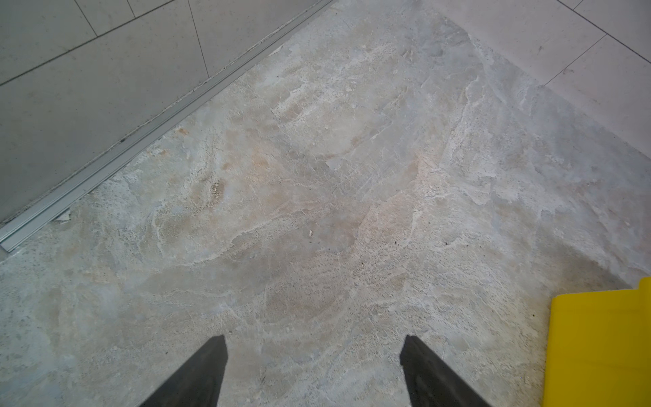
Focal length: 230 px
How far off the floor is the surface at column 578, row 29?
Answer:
Roughly 2.3 in.
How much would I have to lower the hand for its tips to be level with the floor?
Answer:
Roughly 3.7 in.
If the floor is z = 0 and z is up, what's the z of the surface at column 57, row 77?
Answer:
Roughly 1.2 in.
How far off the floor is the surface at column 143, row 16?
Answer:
Roughly 1.6 in.
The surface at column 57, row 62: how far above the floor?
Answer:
Roughly 1.5 in.
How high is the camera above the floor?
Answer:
Roughly 7.8 in.
